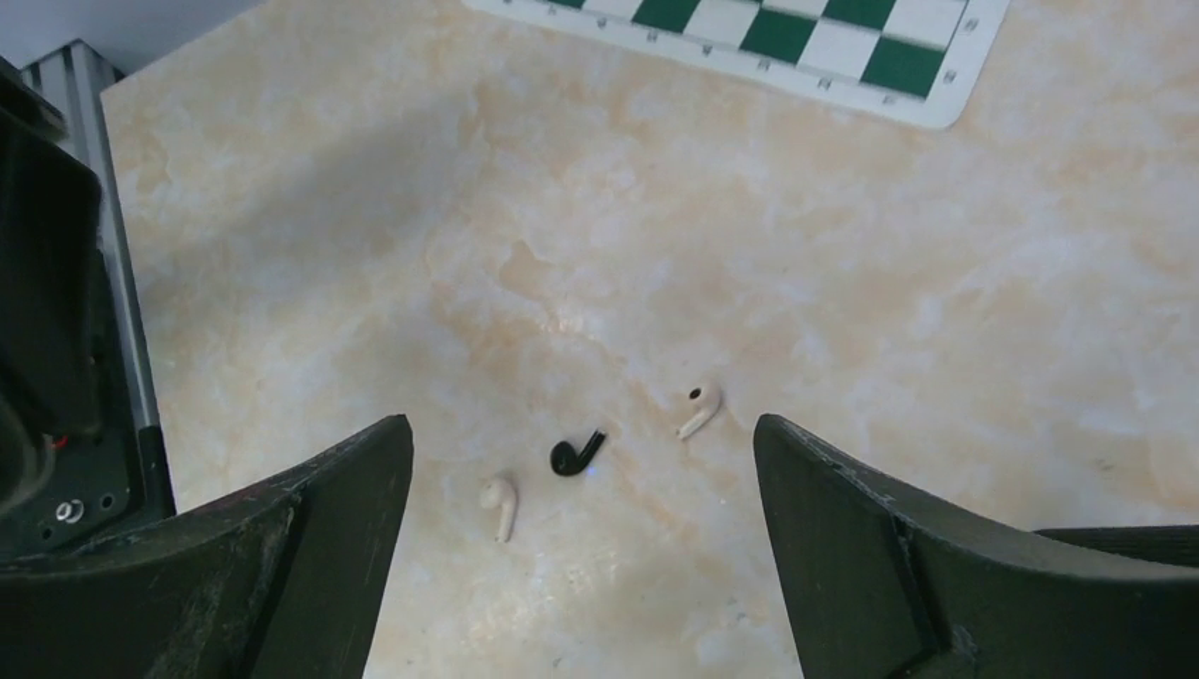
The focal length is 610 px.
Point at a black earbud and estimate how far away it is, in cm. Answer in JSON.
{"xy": [567, 460], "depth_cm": 30.6}
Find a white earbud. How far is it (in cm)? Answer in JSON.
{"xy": [496, 495], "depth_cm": 30.6}
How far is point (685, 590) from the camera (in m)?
0.285
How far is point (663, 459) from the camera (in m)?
0.306
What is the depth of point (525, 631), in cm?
29.4
